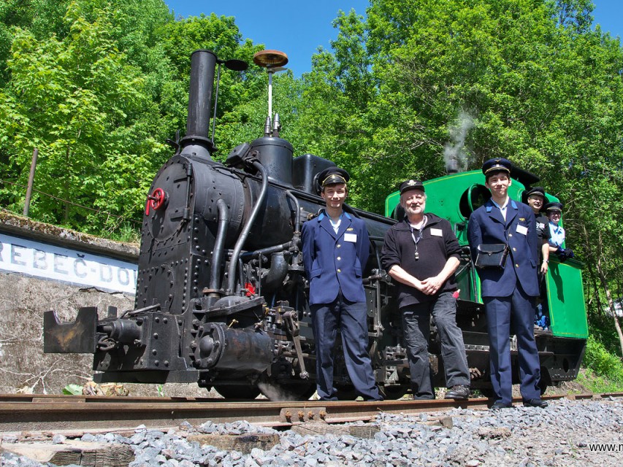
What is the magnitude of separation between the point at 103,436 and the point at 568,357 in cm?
724

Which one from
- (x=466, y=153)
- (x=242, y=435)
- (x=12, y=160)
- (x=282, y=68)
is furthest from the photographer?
(x=466, y=153)

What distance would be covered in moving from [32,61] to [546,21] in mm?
14104

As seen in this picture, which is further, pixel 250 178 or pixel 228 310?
pixel 250 178

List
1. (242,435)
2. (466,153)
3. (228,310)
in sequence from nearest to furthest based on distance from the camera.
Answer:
(242,435) → (228,310) → (466,153)

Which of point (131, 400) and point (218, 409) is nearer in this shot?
point (218, 409)

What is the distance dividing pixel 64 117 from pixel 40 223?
490cm

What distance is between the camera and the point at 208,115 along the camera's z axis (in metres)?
6.00

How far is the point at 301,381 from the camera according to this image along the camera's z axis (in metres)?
5.66

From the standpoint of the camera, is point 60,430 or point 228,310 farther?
point 228,310

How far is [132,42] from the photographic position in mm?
20353

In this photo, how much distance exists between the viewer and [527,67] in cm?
1531

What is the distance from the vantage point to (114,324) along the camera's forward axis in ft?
14.9

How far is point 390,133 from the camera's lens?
51.9 feet

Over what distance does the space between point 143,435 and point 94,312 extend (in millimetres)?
2079

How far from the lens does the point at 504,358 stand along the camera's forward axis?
4.83m

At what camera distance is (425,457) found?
8.69 feet

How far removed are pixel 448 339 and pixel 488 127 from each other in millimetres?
10594

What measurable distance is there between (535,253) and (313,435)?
119 inches

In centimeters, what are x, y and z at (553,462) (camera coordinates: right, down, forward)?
(115, 109, 282)

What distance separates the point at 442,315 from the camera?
4.97 m

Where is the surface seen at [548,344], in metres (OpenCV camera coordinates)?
(3.01, 1.41, 7.55)

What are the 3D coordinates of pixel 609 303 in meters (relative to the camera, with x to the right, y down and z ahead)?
(9.24, 2.19, 18.44)
